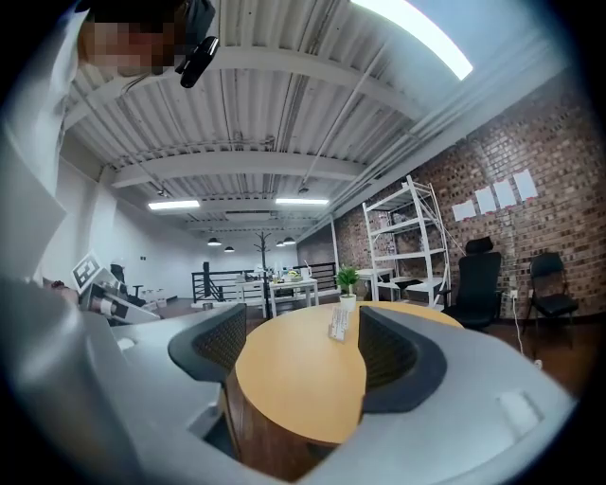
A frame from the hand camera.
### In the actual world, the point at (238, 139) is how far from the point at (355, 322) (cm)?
266.0

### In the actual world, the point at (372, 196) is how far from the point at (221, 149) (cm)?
317.4

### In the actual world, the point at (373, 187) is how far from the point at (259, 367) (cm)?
344.3

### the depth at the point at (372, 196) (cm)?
295.3

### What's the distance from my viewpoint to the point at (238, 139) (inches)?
73.2

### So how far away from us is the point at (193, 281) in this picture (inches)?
136.2

